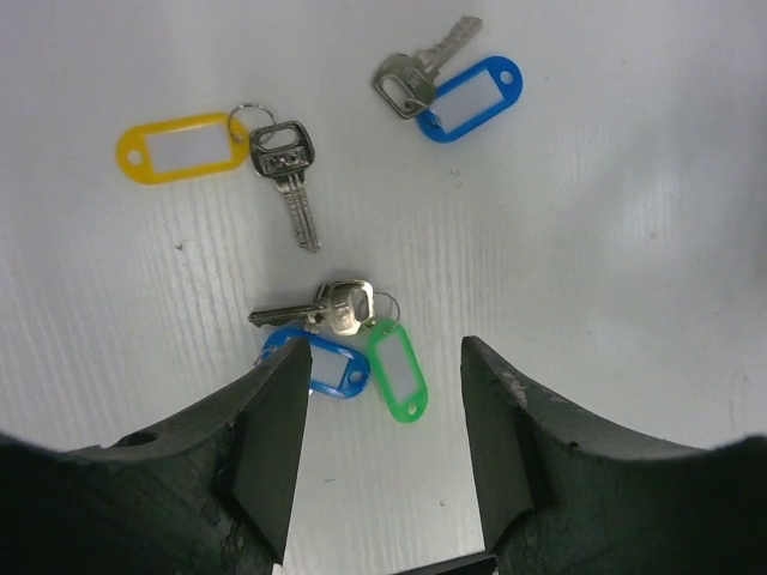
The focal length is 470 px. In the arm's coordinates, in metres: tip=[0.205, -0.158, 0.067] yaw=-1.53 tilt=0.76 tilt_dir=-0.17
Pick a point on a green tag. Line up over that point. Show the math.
Green tag: at (396, 365)
Going straight down, the gripper lands at: (361, 315)
Offset right in the picture ≈ 0.014 m
Offset up in the picture ≈ -0.024 m
Picture right, in the arm's axes = (cos(yaw), sin(yaw)) = (cos(-1.53), sin(-1.53)) = (0.041, -0.999)
Picture up, in the arm's axes = (-sin(yaw), cos(yaw)) = (0.999, 0.041)
Move = offset right × picture right + offset up × picture up = 0.014 × (0.041, -0.999) + (-0.024) × (0.999, 0.041) = (-0.023, -0.015) m
New position = tip + move = (0.205, -0.158) + (-0.023, -0.015) = (0.182, -0.173) m
Distance to move = √((-0.023)² + (-0.015)²) = 0.027 m
Lined up to begin with (within 0.02 m)? 0.027 ≥ 0.02, so no
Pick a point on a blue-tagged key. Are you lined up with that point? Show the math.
Blue-tagged key: at (483, 90)
Going straight down, the gripper lands at: (361, 315)
Offset right in the picture ≈ 0.052 m
Offset up in the picture ≈ 0.093 m
Picture right, in the arm's axes = (cos(yaw), sin(yaw)) = (cos(-1.53), sin(-1.53)) = (0.041, -0.999)
Picture up, in the arm's axes = (-sin(yaw), cos(yaw)) = (0.999, 0.041)
Move = offset right × picture right + offset up × picture up = 0.052 × (0.041, -0.999) + 0.093 × (0.999, 0.041) = (0.095, -0.048) m
New position = tip + move = (0.205, -0.158) + (0.095, -0.048) = (0.300, -0.206) m
Distance to move = √(0.095² + (-0.048)²) = 0.106 m
Lined up (within 0.02 m)? 0.106 ≥ 0.02, so no
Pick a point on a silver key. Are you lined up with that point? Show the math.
Silver key: at (283, 164)
Going straight down, the gripper lands at: (361, 315)
Offset right in the picture ≈ -0.031 m
Offset up in the picture ≈ 0.061 m
Picture right, in the arm's axes = (cos(yaw), sin(yaw)) = (cos(-1.53), sin(-1.53)) = (0.041, -0.999)
Picture up, in the arm's axes = (-sin(yaw), cos(yaw)) = (0.999, 0.041)
Move = offset right × picture right + offset up × picture up = -0.031 × (0.041, -0.999) + 0.061 × (0.999, 0.041) = (0.060, 0.033) m
New position = tip + move = (0.205, -0.158) + (0.060, 0.033) = (0.265, -0.125) m
Distance to move = √(0.060² + 0.033²) = 0.068 m
Lined up (within 0.02 m)? 0.068 ≥ 0.02, so no
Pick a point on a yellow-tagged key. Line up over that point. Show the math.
Yellow-tagged key: at (171, 150)
Going straight down, the gripper lands at: (361, 315)
Offset right in the picture ≈ -0.071 m
Offset up in the picture ≈ 0.066 m
Picture right, in the arm's axes = (cos(yaw), sin(yaw)) = (cos(-1.53), sin(-1.53)) = (0.041, -0.999)
Picture up, in the arm's axes = (-sin(yaw), cos(yaw)) = (0.999, 0.041)
Move = offset right × picture right + offset up × picture up = -0.071 × (0.041, -0.999) + 0.066 × (0.999, 0.041) = (0.063, 0.074) m
New position = tip + move = (0.205, -0.158) + (0.063, 0.074) = (0.268, -0.084) m
Distance to move = √(0.063² + 0.074²) = 0.097 m
Lined up to begin with (within 0.02 m)? 0.097 ≥ 0.02, so no
